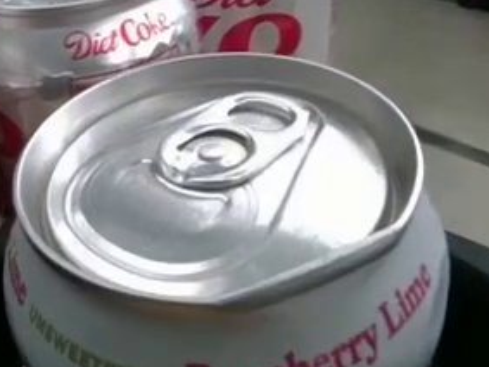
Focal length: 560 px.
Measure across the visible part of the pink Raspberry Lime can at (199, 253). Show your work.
Actual size ≈ 6.0 cm
Edges: (6, 253), (446, 253)
Size in pixels = 446 − 6 = 440 px
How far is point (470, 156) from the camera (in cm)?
174.2
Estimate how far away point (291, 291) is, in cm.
6.2
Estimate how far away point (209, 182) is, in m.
0.074
